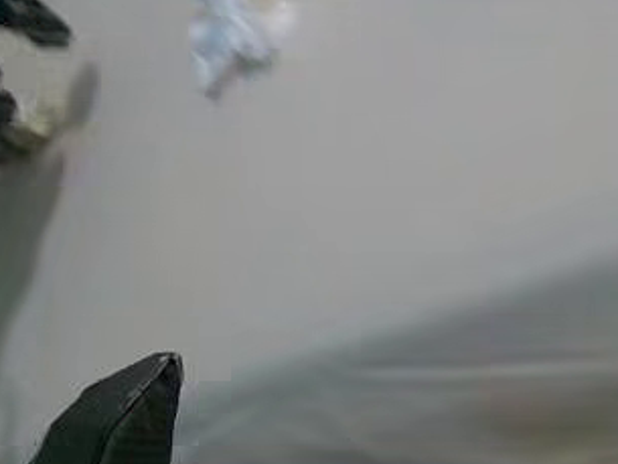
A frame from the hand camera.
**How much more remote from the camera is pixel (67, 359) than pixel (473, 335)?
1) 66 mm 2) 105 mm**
2) 105 mm

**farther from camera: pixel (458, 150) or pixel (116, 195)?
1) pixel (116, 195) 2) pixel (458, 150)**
1) pixel (116, 195)

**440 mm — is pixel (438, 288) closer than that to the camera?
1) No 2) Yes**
2) Yes

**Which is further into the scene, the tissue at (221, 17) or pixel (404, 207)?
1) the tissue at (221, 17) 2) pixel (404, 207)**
1) the tissue at (221, 17)

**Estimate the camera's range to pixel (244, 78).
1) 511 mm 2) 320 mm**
2) 320 mm

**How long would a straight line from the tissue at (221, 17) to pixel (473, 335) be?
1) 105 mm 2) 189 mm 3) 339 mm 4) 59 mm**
2) 189 mm

